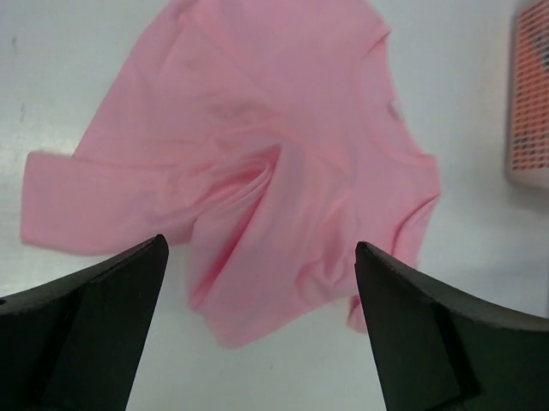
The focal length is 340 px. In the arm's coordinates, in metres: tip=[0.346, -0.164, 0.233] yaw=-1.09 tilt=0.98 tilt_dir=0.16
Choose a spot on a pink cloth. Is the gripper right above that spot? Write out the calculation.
Pink cloth: at (246, 137)
Where the gripper would land: (178, 229)
Gap right in the image ≈ 0.071 m
Gap up in the image ≈ 0.102 m
Image right, in the arm's axes = (cos(yaw), sin(yaw)) = (cos(-1.09), sin(-1.09)) = (0.462, -0.887)
Image up, in the arm's axes = (-sin(yaw), cos(yaw)) = (0.887, 0.462)
Move = gap right × image right + gap up × image up = 0.071 × (0.462, -0.887) + 0.102 × (0.887, 0.462) = (0.123, -0.016) m
Target = tip + move = (0.346, -0.164) + (0.123, -0.016) = (0.469, -0.180) m
Distance to move = √(0.123² + (-0.016)²) = 0.124 m
Lined up (within 0.02 m)? 0.124 ≥ 0.02, so no
